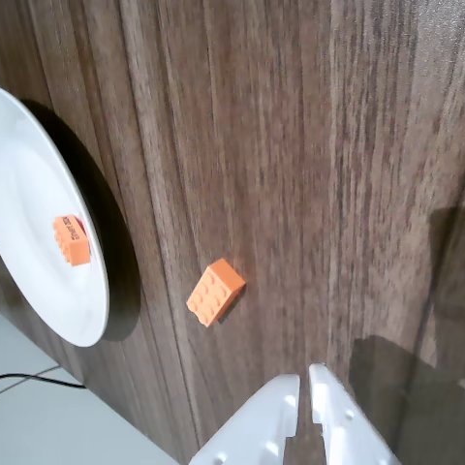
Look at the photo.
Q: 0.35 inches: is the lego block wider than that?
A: Yes.
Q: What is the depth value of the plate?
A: 10.7 inches.
